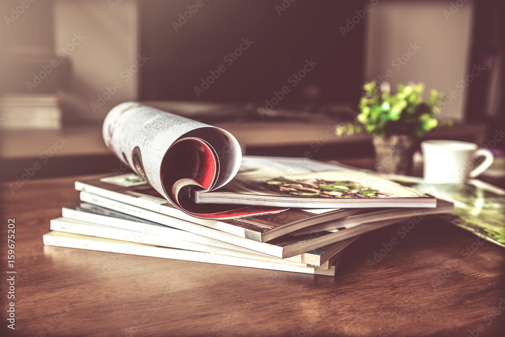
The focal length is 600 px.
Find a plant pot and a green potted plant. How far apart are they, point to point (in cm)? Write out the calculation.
Plant pot: at (395, 153), depth ~ 92.1 cm
Green potted plant: at (395, 122), depth ~ 91.2 cm
Gap across the image ~ 4.7 cm
Depth gap = 92.1 - 91.2 = 0.9 cm
Distance = sqrt(gap across the image**2 + depth gap**2) = sqrt(4.7**2 + 0.9**2) = 4.8 cm
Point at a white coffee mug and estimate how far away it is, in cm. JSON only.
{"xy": [453, 160], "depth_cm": 83.4}
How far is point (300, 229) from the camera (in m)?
0.558
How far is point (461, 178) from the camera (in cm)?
84.4
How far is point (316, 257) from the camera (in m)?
0.541
